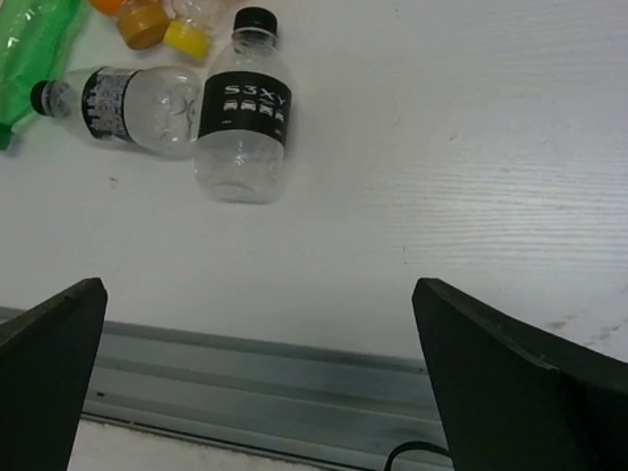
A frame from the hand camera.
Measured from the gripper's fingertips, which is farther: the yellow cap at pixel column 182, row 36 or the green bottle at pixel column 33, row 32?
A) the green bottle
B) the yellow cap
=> A
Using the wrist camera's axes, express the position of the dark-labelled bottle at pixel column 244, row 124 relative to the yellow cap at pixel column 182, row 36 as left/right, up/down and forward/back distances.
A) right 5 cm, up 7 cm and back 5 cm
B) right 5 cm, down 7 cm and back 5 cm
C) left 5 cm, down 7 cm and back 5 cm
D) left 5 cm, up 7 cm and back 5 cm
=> B
